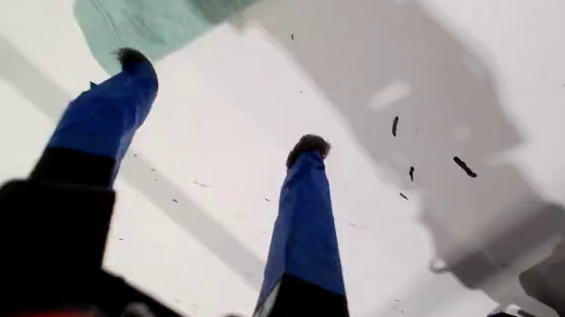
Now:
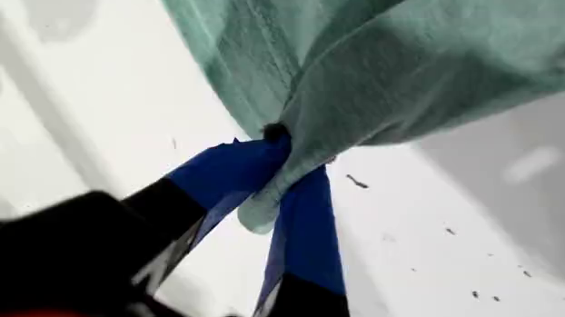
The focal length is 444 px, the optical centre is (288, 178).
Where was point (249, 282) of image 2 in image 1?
[167, 262]
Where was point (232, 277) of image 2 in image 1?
[155, 263]
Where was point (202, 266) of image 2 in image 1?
[132, 262]
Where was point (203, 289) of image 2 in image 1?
[143, 282]
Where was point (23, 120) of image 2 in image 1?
out of view
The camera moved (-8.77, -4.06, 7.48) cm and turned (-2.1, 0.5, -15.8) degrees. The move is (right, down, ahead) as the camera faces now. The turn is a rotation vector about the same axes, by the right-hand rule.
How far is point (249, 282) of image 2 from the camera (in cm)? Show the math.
Match in image 1: (167, 262)
Lens distortion: small
With the camera's turn undone = (167, 262) rotated by (2.1, -0.5, 15.8) degrees = (147, 209)
Shift in x = 147 − 249 = -102 px
Pixels from centre = 147 − 288 = -141 px
Depth = (focal length × move right − pixels from centre × move ahead) / shift = (444 × (-8.77) − (-141) × 7.48) / (-102) = (-3893.88 − (-1054.68)) / (-102) = -2839.2 / (-102) = 27.8 cm
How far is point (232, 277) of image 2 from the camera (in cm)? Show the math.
Match in image 1: (155, 263)
Lens distortion: small
With the camera's turn undone = (155, 263) rotated by (2.1, -0.5, 15.8) degrees = (136, 207)
Shift in x = 136 − 232 = -96 px
Pixels from centre = 136 − 288 = -152 px
Depth = (focal length × move right − pixels from centre × move ahead) / shift = (444 × (-8.77) − (-152) × 7.48) / (-96) = (-3893.88 − (-1136.96)) / (-96) = -2756.92 / (-96) = 28.7 cm
